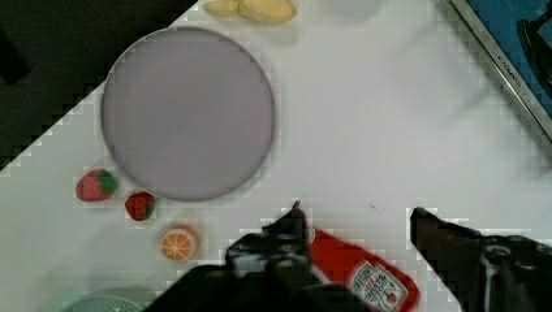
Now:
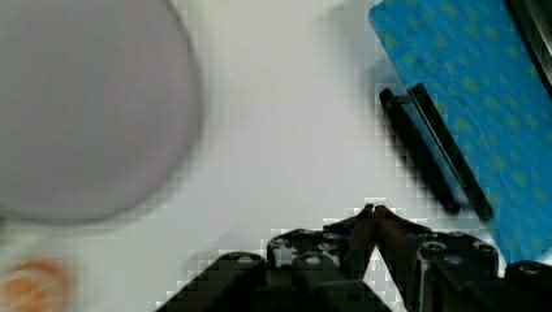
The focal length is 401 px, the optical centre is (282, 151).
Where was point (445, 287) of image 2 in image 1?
on the gripper
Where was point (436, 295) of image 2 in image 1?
on the gripper
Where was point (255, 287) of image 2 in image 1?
on the gripper
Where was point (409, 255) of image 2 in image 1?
on the gripper
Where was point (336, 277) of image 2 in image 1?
on the gripper
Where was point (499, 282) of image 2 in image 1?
on the gripper
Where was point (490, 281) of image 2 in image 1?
on the gripper
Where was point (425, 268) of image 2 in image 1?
on the gripper
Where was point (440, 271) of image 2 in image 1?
on the gripper
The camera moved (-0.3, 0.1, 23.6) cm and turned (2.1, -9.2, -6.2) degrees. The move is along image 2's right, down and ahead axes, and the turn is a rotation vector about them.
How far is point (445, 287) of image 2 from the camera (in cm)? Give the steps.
In image 1: it moves with the camera, so can't triangulate
Depth by eye: about 10.4 cm
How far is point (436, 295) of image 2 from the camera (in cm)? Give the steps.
In image 1: it moves with the camera, so can't triangulate
Depth by eye: about 10.8 cm
